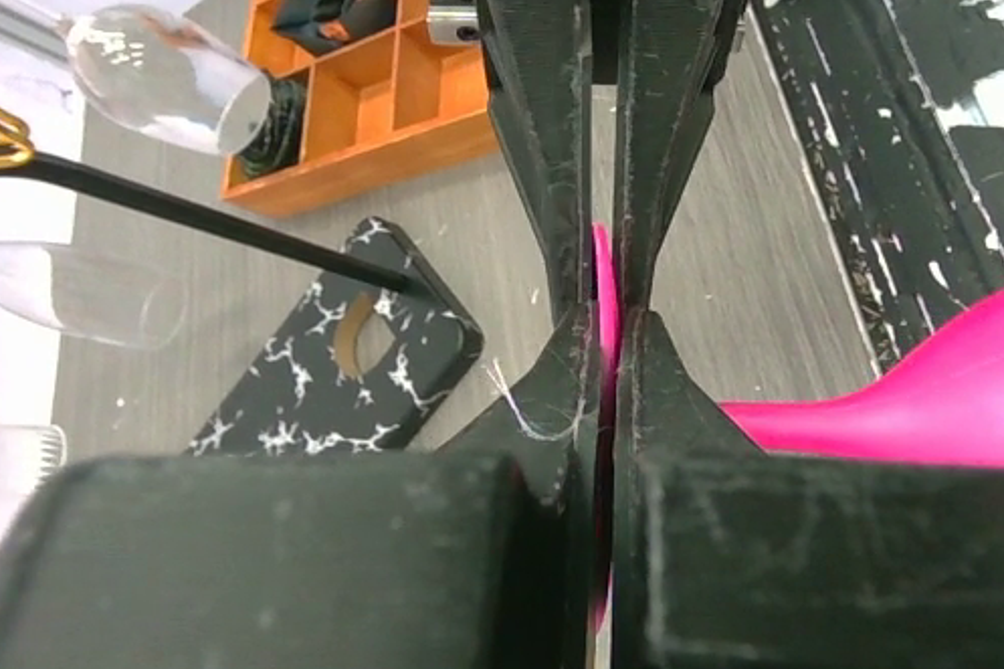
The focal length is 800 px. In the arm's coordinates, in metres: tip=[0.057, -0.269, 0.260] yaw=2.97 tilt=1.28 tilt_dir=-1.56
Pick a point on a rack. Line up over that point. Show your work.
Rack: pixel (394, 100)
Going straight down, the gripper lands at: (898, 440)
Error right in the picture ≈ -0.286 m
Error up in the picture ≈ 0.226 m
Picture right, in the arm's axes = (cos(yaw), sin(yaw)) = (cos(2.97), sin(2.97)) = (-0.985, 0.171)
Picture up, in the arm's axes = (-sin(yaw), cos(yaw)) = (-0.171, -0.985)
Move = error right × picture right + error up × picture up = -0.286 × (-0.985, 0.171) + 0.226 × (-0.171, -0.985) = (0.243, -0.272) m
Goal = tip + move = (0.057, -0.269) + (0.243, -0.272) = (0.300, -0.541) m
Distance to move = √(0.243² + (-0.272)²) = 0.365 m
Lined up before moving (within 0.02 m)? 0.365 ≥ 0.02, so no
